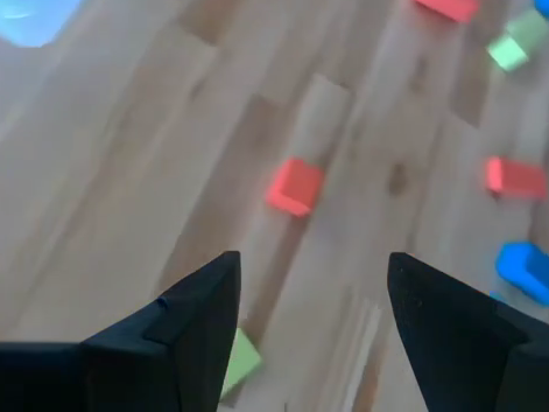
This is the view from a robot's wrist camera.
Question: Which horizontal direction in the image must a gripper holding the blue block near column 529, row 270 go to deliver it to the red-orange block near column 298, row 180, left or right?
Answer: Left.

Question: Taking x as the pixel column, increasing rightward, which object would argmax over x return: the blue block near column 529, row 270 or the red-orange block near column 298, row 180?
Answer: The blue block.

Question: A graduated filter darkens the photo progressively toward its bottom edge. Which of the blue block near column 529, row 270 or the red-orange block near column 298, row 180 gets darkened more?
Answer: The blue block.

